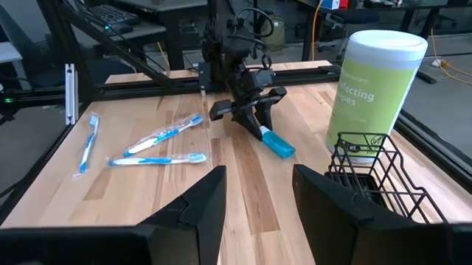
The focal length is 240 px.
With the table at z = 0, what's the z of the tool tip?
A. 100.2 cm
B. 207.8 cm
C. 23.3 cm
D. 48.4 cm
C
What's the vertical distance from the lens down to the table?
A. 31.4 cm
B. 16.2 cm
A
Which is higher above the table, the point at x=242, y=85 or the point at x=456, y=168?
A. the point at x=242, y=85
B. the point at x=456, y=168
A
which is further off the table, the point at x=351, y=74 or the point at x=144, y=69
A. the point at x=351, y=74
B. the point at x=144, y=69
A
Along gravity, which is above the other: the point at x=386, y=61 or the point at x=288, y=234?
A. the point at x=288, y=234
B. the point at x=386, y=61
B
